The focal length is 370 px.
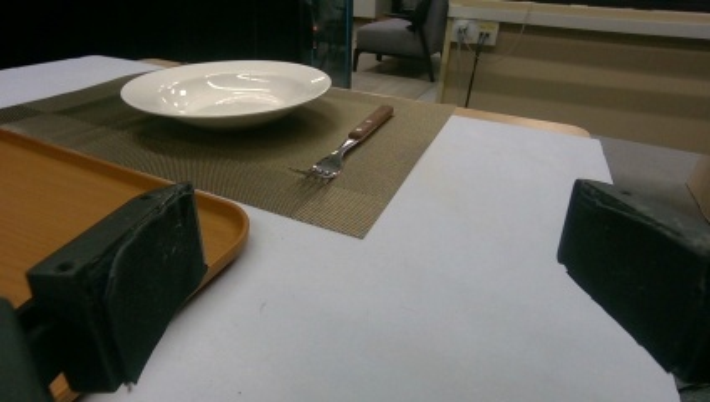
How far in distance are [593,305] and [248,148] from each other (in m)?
0.288

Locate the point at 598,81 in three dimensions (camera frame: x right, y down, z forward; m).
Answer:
(0.876, -0.429, 1.296)

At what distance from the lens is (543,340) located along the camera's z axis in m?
0.165

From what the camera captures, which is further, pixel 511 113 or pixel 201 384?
pixel 511 113

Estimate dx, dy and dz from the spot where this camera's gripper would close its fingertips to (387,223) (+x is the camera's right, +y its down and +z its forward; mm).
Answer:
(13, 9, 130)

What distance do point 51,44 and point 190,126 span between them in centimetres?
89.8

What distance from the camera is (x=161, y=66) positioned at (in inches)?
25.96

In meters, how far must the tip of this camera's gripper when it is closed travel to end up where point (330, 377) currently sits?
0.077

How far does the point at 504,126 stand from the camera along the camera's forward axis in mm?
407

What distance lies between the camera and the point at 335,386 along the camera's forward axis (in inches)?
5.72

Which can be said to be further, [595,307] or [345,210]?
[345,210]

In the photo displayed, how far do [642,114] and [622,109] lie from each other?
0.065 metres

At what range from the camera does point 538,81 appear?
1.376 meters

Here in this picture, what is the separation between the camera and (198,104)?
1.350ft

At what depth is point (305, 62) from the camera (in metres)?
1.654

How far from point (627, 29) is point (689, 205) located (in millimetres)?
939

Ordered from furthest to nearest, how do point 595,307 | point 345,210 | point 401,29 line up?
1. point 401,29
2. point 345,210
3. point 595,307

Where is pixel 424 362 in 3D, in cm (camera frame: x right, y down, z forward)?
(3.0, 6.9, 15.5)

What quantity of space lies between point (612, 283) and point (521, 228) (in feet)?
0.574

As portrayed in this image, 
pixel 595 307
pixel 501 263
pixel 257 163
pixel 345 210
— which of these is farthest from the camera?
pixel 257 163

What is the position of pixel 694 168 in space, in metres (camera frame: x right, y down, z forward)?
(1.707, -0.163, 1.817)

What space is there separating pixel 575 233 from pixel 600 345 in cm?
11.8

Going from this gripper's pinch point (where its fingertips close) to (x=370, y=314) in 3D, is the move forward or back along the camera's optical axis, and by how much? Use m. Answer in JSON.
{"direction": "forward", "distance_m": 0.064}

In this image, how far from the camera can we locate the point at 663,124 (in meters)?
1.274

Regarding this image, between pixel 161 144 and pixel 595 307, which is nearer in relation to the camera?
pixel 595 307

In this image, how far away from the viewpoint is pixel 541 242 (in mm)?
228

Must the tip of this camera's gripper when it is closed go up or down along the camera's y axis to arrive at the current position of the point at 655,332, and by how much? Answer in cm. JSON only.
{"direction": "down", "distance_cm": 1.7}
